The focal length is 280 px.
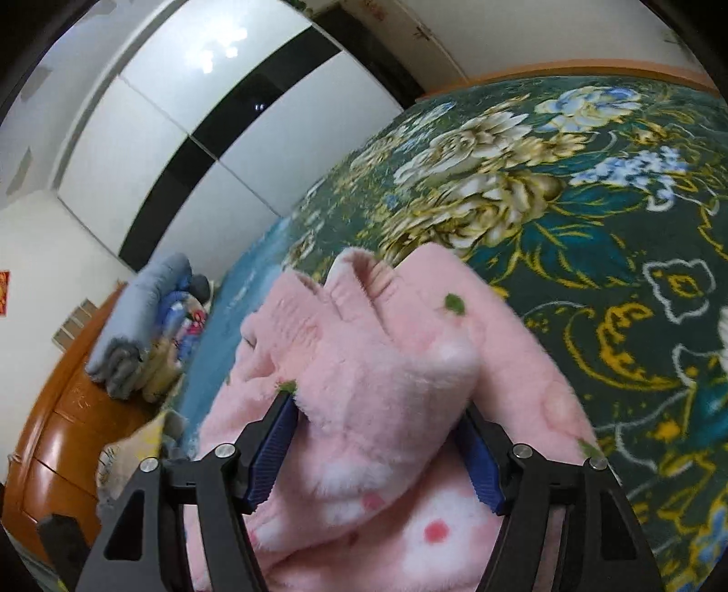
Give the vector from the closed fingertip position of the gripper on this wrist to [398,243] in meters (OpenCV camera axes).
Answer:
(0.035, -0.131, 0.201)

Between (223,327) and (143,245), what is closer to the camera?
(223,327)

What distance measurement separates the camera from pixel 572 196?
0.581 ft

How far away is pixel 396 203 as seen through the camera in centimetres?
41.5

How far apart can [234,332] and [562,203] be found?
73.0 centimetres

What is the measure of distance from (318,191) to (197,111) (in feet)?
3.71

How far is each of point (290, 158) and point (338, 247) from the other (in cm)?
136.3

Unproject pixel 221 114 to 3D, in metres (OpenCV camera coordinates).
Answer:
(-0.889, -1.252, 1.163)

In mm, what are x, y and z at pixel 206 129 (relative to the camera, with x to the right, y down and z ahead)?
(-992, -1175, 1189)

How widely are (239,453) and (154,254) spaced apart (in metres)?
2.16

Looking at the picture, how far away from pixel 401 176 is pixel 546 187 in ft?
1.11

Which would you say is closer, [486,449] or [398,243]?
[486,449]

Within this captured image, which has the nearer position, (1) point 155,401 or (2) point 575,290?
(2) point 575,290

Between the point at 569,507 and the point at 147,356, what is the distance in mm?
1232

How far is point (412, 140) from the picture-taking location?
616mm

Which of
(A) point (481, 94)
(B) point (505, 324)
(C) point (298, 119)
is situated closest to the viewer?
(B) point (505, 324)

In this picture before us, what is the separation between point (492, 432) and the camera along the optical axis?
0.263 ft

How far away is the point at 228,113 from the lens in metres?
1.17

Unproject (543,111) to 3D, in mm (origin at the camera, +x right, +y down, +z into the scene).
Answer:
(272, -328, 279)

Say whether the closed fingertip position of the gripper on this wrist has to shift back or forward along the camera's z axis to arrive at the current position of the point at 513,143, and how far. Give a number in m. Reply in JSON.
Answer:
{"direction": "forward", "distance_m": 0.160}

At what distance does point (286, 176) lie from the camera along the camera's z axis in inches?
59.28

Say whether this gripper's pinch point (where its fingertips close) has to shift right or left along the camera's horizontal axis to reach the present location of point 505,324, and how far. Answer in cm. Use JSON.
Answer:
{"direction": "right", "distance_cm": 6.3}

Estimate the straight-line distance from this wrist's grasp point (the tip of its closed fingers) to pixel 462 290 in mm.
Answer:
75

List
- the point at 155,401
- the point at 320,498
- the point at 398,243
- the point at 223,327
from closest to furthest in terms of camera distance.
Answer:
1. the point at 320,498
2. the point at 398,243
3. the point at 223,327
4. the point at 155,401

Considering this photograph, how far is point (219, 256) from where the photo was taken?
1.67 meters

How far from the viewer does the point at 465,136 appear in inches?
16.06

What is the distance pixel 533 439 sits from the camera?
0.08 m
